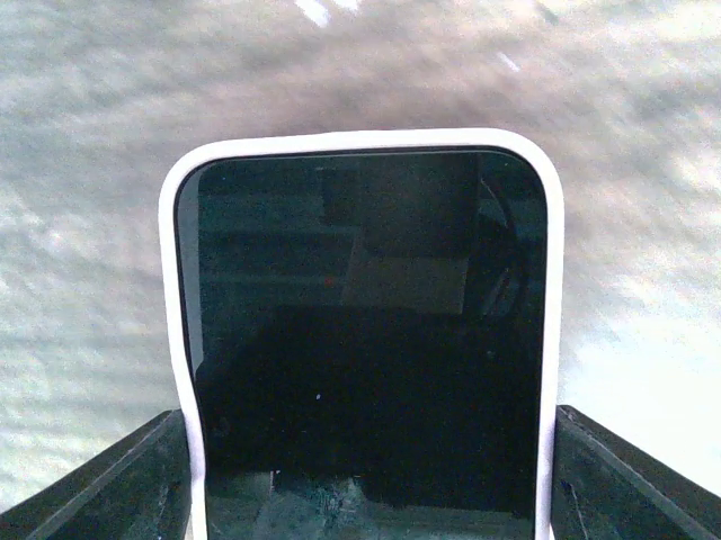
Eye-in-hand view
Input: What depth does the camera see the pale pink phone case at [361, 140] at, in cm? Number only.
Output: 8.0
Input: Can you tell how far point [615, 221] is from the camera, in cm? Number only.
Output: 9.1
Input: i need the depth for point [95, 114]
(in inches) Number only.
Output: 3.8
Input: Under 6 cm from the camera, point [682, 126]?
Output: no
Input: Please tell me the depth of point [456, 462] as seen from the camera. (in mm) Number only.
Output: 85
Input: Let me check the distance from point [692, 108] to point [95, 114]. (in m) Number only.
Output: 0.125
